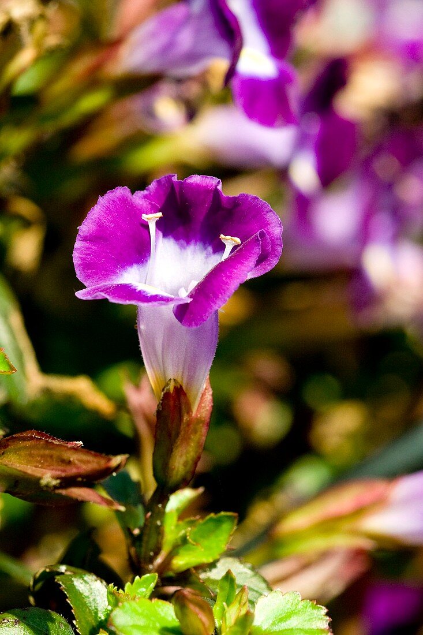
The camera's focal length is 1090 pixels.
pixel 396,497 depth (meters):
0.19
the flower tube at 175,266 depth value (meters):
0.15
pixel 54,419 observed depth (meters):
0.20
